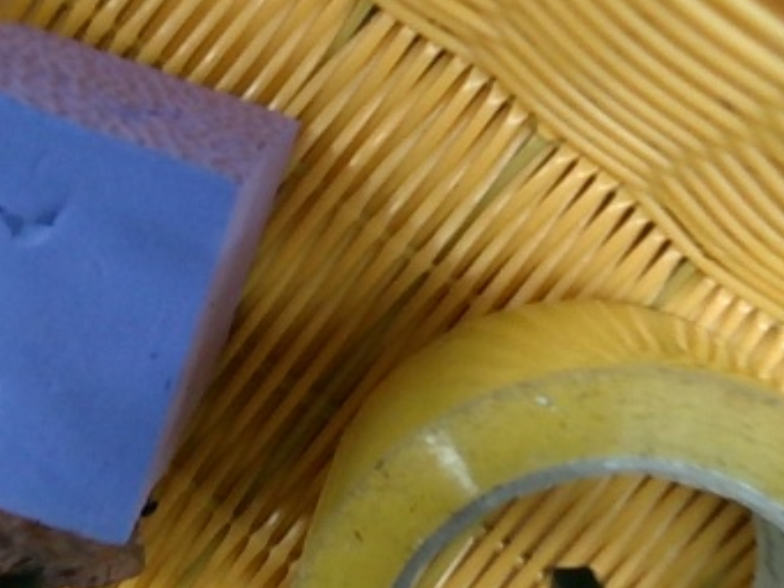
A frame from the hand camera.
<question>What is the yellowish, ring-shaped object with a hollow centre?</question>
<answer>It is a roll of adhesive tape.</answer>
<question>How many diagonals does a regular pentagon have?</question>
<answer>A regular pentagon has five diagonals.</answer>
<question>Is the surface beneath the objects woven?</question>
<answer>Yes, it is woven.</answer>
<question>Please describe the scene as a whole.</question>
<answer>A blue and pink block and a yellowish roll of tape rest on a tan wicker surface. The block is at the left, and the tape is at the lower right. Both objects are only partly in view.</answer>
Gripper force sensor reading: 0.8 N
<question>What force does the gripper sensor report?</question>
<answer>The gripper sensor reports a force of 0.8 N.</answer>
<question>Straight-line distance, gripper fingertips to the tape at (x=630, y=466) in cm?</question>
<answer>Approximately 6.7 cm.</answer>
